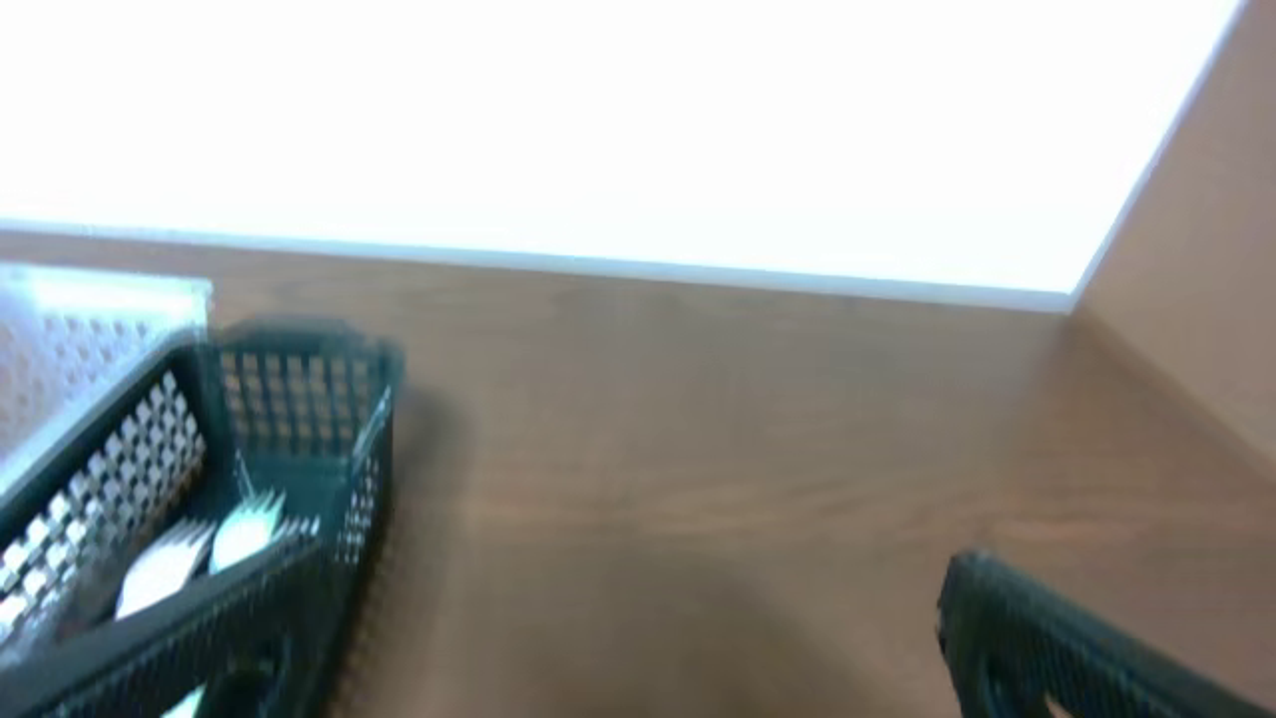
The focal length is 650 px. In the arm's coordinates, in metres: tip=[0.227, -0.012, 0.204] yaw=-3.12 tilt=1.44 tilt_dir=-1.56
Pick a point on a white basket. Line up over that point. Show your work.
White basket: pixel (86, 320)
Spot straight below the gripper: below the picture
Gap right in the picture ≈ -0.317 m
Gap up in the picture ≈ 0.267 m
Picture right, in the arm's axes = (cos(yaw), sin(yaw)) = (cos(-3.12), sin(-3.12)) = (-1.000, -0.022)
Picture up, in the arm's axes = (-sin(yaw), cos(yaw)) = (0.022, -1.000)
Move = gap right × picture right + gap up × picture up = -0.317 × (-1.000, -0.022) + 0.267 × (0.022, -1.000) = (0.323, -0.260) m
Target = tip + move = (0.227, -0.012) + (0.323, -0.260) = (0.550, -0.272) m
Distance to move = √(0.323² + (-0.260)²) = 0.415 m
Lined up to begin with (within 0.02 m)? 0.415 ≥ 0.02, so no
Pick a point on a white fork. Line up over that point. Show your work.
White fork: pixel (162, 569)
Spot straight below the gripper: below the picture
Gap right in the picture ≈ -0.215 m
Gap up in the picture ≈ 0.141 m
Picture right, in the arm's axes = (cos(yaw), sin(yaw)) = (cos(-3.12), sin(-3.12)) = (-1.000, -0.022)
Picture up, in the arm's axes = (-sin(yaw), cos(yaw)) = (0.022, -1.000)
Move = gap right × picture right + gap up × picture up = -0.215 × (-1.000, -0.022) + 0.141 × (0.022, -1.000) = (0.218, -0.136) m
Target = tip + move = (0.227, -0.012) + (0.218, -0.136) = (0.445, -0.148) m
Distance to move = √(0.218² + (-0.136)²) = 0.257 m
Lined up to begin with (within 0.02 m)? 0.257 ≥ 0.02, so no
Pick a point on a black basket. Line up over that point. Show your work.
Black basket: pixel (254, 409)
Spot straight below the gripper: below the picture
Gap right in the picture ≈ -0.212 m
Gap up in the picture ≈ 0.235 m
Picture right, in the arm's axes = (cos(yaw), sin(yaw)) = (cos(-3.12), sin(-3.12)) = (-1.000, -0.022)
Picture up, in the arm's axes = (-sin(yaw), cos(yaw)) = (0.022, -1.000)
Move = gap right × picture right + gap up × picture up = -0.212 × (-1.000, -0.022) + 0.235 × (0.022, -1.000) = (0.217, -0.230) m
Target = tip + move = (0.227, -0.012) + (0.217, -0.230) = (0.444, -0.242) m
Distance to move = √(0.217² + (-0.230)²) = 0.316 m
Lined up to begin with (within 0.02 m)? 0.316 ≥ 0.02, so no
